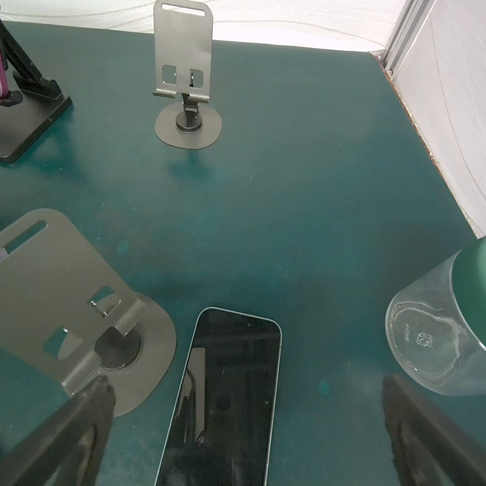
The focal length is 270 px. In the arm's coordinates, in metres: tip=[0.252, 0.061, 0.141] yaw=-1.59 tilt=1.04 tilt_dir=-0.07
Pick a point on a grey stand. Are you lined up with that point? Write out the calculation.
Grey stand: pixel (35, 290)
Where the gripper would land, going straight down: (227, 408)
Offset right in the image: about -0.102 m
Offset up in the image: about 0.044 m
Image right, in the arm's axes = (cos(yaw), sin(yaw)) = (cos(-1.59), sin(-1.59)) = (-0.019, -1.000)
Image up, in the arm's axes = (-sin(yaw), cos(yaw)) = (1.000, -0.019)
Move = offset right * image right + offset up * image up = -0.102 * (-0.019, -1.000) + 0.044 * (1.000, -0.019) = (0.046, 0.101) m
Target = tip + move = (0.252, 0.061) + (0.046, 0.101) = (0.298, 0.162) m
Length of the move = sqrt(0.046^2 + 0.101^2) = 0.111 m
Lined up (within 0.02 m)? 0.111 >= 0.02, so no
